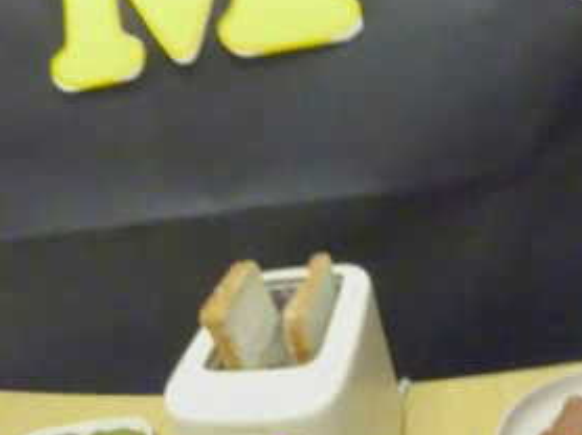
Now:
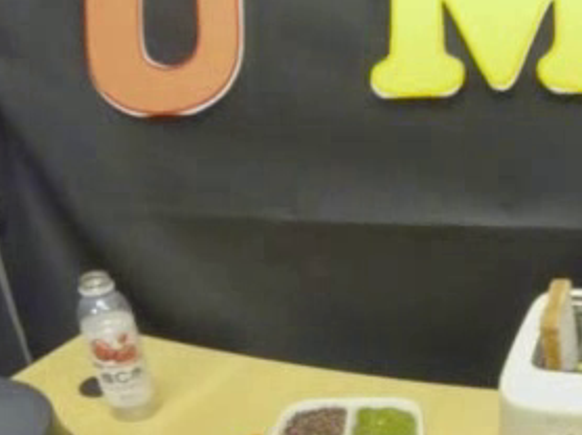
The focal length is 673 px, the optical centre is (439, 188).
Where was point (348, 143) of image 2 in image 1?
[47, 147]
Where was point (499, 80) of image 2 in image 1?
[181, 52]
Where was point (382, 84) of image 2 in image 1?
[63, 77]
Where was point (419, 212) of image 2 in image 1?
[121, 210]
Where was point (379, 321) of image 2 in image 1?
[112, 336]
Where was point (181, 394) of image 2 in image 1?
out of view
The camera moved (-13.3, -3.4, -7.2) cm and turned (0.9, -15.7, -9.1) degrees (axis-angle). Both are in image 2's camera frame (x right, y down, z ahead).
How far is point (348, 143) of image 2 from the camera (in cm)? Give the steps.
Match in image 1: (47, 147)
Lens distortion: too large to triangulate
Estimated depth ≈ 85.3 cm
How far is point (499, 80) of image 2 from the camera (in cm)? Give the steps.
Match in image 1: (181, 52)
Lens distortion: too large to triangulate
Estimated depth ≈ 79.2 cm
